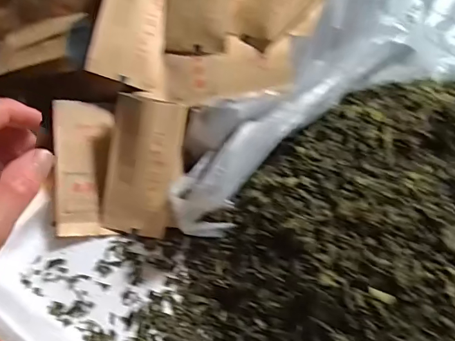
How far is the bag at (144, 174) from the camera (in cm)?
34.9
